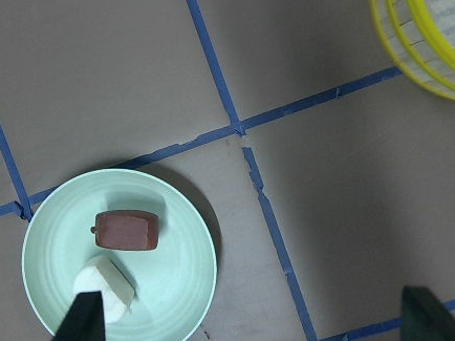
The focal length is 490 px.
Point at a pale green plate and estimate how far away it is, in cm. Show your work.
Location: (172, 278)
Edge pixels: (33, 219), (207, 308)
Apparent size = √((207 - 33)² + (308 - 219)²) = 195 px
Actual size ≈ 19.5 cm
Distance from the camera = focal length · actual size / apparent size = 490 · 19.5 / 195 = 49.0 cm
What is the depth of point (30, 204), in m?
0.52
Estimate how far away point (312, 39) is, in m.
0.48
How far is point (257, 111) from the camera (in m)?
0.49
